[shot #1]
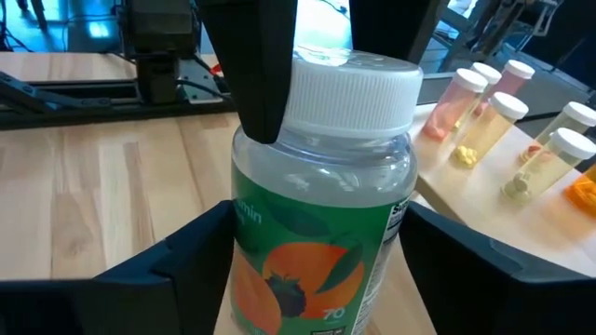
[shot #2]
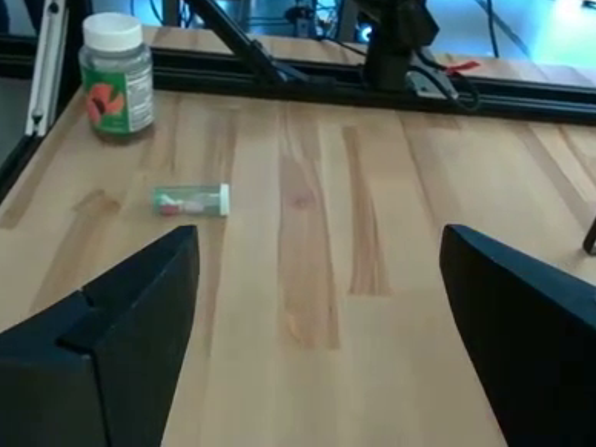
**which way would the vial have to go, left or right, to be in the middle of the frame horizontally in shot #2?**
Right.

